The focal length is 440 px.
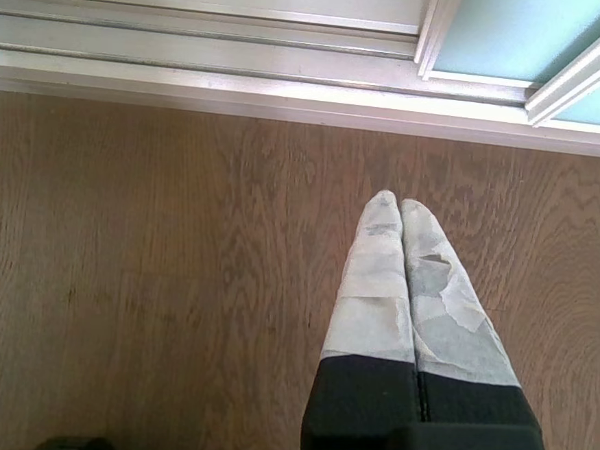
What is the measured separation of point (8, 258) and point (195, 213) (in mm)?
262

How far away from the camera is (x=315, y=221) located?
0.61 m

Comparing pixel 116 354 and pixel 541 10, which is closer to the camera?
pixel 541 10

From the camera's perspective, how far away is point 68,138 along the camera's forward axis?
64.4 centimetres

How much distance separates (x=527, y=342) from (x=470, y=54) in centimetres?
39.7

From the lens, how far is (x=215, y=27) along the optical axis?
1.813ft

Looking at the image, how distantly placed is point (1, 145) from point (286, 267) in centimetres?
42.4

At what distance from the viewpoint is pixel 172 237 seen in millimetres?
625

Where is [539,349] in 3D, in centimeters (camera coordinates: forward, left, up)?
(57.7, -33.7, -17.5)

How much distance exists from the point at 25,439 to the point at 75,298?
202 millimetres

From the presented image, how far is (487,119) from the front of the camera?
0.52 metres

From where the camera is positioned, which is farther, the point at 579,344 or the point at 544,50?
the point at 579,344

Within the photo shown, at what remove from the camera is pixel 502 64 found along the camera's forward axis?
0.45 m

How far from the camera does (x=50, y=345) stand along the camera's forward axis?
0.64 m

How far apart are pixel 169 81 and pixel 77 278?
297mm

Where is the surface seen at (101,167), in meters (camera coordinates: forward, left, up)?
(0.638, 0.267, 0.078)

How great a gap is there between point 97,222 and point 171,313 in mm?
159

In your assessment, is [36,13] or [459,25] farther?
[36,13]

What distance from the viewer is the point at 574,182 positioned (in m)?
0.57

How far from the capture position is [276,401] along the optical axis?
60.4cm

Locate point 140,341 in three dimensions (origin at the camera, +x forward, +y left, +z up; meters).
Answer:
(0.625, 0.214, -0.159)
